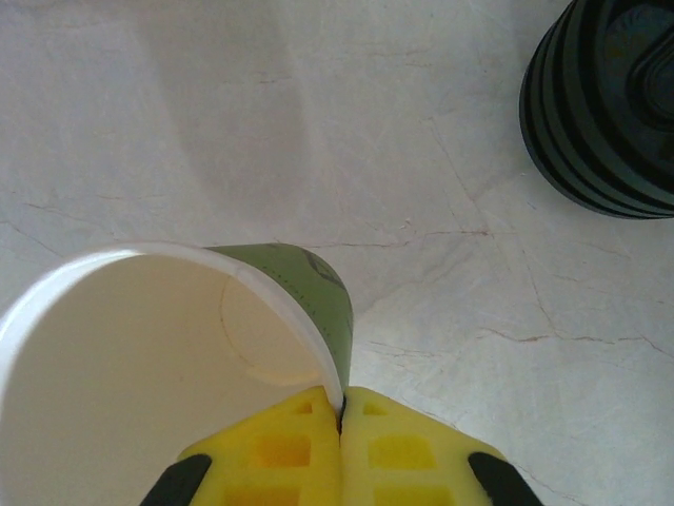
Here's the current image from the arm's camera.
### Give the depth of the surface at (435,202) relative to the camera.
About 193 millimetres.

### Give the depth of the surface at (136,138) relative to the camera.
About 217 millimetres.

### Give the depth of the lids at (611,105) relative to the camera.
About 127 millimetres.

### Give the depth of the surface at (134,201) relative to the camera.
About 221 millimetres.

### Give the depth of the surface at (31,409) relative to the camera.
About 103 millimetres.

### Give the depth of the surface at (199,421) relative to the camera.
About 141 millimetres.

